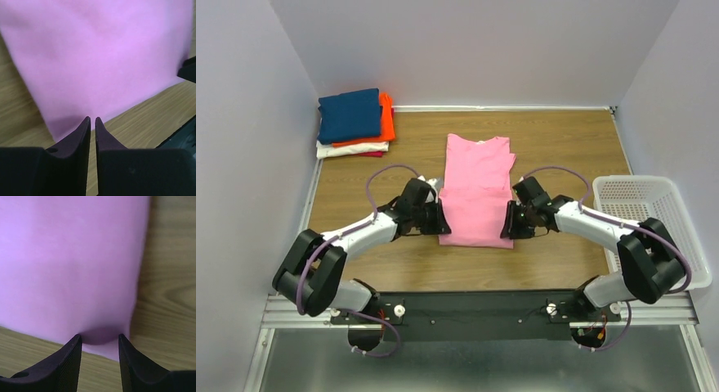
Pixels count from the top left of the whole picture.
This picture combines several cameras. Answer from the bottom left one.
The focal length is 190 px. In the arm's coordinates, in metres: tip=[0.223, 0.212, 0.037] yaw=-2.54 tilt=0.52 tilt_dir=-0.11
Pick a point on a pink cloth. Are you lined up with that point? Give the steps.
Pink cloth: at (47, 259)
Where the gripper would land: (100, 335)
Gap right in the picture ≈ -0.039 m
Gap up in the picture ≈ 0.057 m
Picture right, in the arm's axes = (cos(yaw), sin(yaw)) = (cos(-2.54), sin(-2.54)) = (-0.824, -0.566)
Picture up, in the arm's axes = (-sin(yaw), cos(yaw)) = (0.566, -0.824)
Move = gap right × picture right + gap up × picture up = -0.039 × (-0.824, -0.566) + 0.057 × (0.566, -0.824) = (0.064, -0.025) m
Goal = tip + move = (0.223, 0.212) + (0.064, -0.025) = (0.287, 0.187) m
Length of the move = √(0.064² + (-0.025)²) = 0.069 m
Lined up (within 0.02 m)? 0.069 ≥ 0.02, so no
